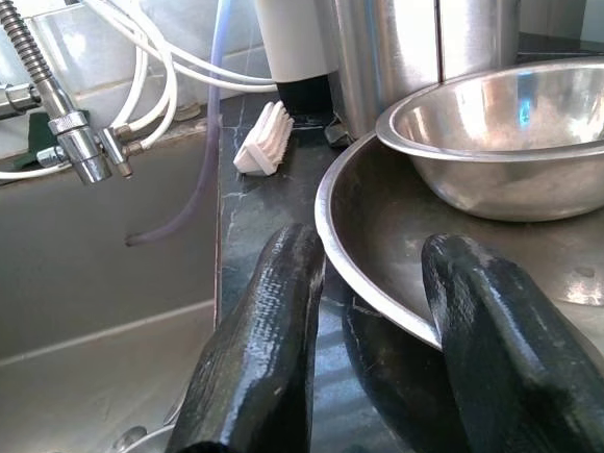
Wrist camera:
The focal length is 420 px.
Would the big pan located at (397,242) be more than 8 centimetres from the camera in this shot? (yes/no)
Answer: yes
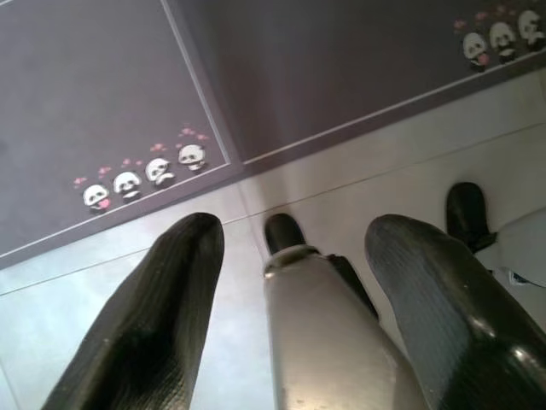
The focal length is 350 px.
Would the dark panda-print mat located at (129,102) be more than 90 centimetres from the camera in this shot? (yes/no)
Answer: no
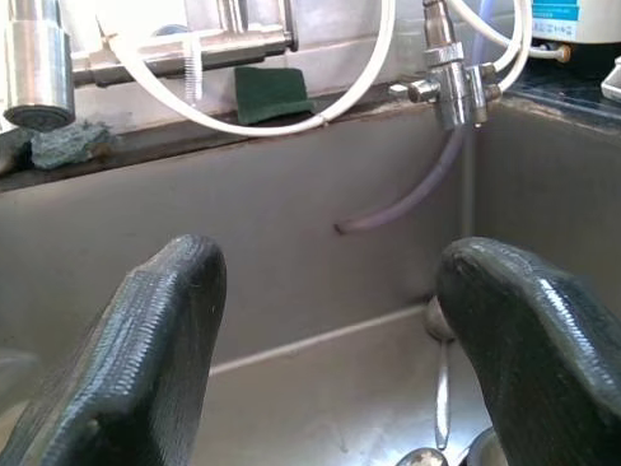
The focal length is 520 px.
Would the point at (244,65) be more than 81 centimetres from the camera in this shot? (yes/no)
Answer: no
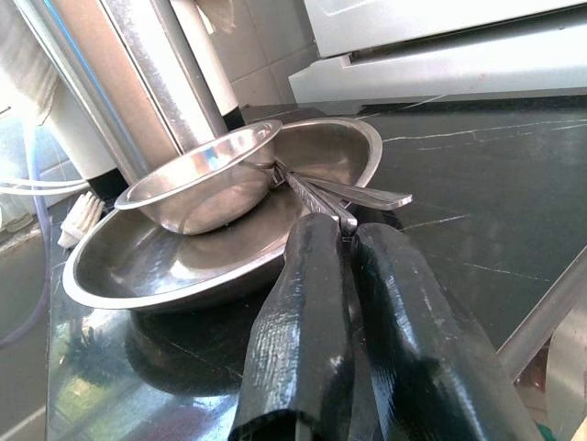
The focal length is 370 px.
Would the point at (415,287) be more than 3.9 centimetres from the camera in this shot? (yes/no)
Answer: yes
